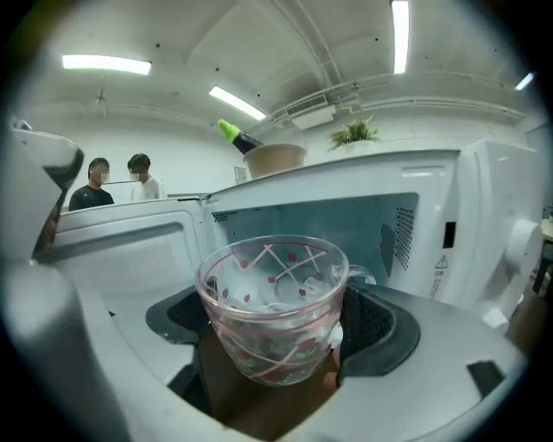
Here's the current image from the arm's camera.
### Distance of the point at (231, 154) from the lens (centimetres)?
355.2 cm.

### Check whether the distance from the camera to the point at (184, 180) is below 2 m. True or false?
False.

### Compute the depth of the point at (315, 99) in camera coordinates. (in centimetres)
210.2 cm.

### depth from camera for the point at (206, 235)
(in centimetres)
24.8 cm.

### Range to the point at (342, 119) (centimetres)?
260.2 cm.

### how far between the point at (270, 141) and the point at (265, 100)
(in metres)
1.414 m.

